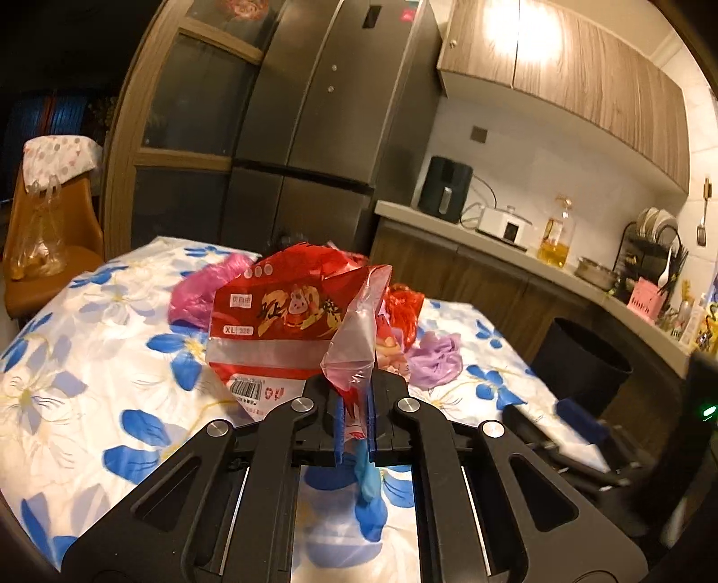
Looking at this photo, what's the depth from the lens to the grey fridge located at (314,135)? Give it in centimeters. about 90.8 cm
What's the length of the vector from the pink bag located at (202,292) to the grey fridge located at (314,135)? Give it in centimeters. about 87.3 cm
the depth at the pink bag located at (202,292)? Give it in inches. about 9.8 in
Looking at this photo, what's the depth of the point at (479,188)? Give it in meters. about 1.311 m
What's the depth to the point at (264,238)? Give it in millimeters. about 1107 mm
